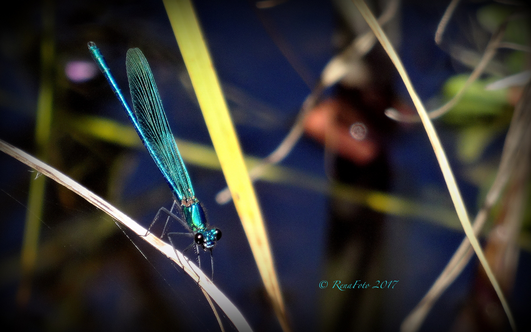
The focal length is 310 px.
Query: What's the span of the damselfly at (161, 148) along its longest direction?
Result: Around 55 millimeters.
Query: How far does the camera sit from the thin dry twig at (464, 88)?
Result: Around 71 millimeters.
